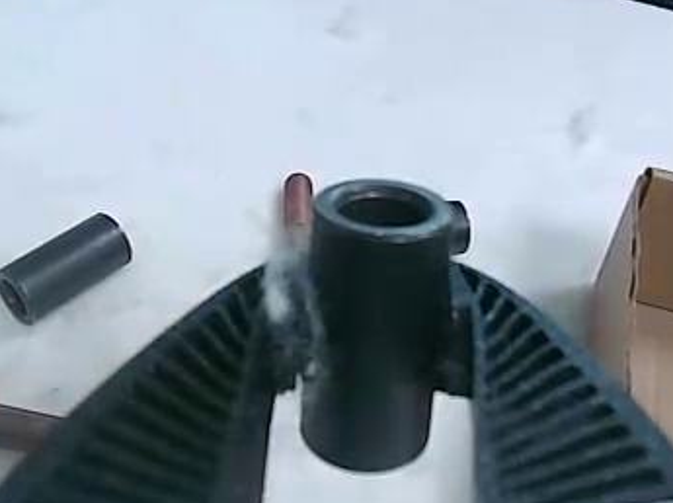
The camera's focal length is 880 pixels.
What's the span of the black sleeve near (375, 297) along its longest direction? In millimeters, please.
Approx. 41 millimeters
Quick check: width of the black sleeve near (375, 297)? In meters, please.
Approx. 0.019 meters
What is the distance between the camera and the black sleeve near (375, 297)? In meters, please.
Approx. 0.115 meters
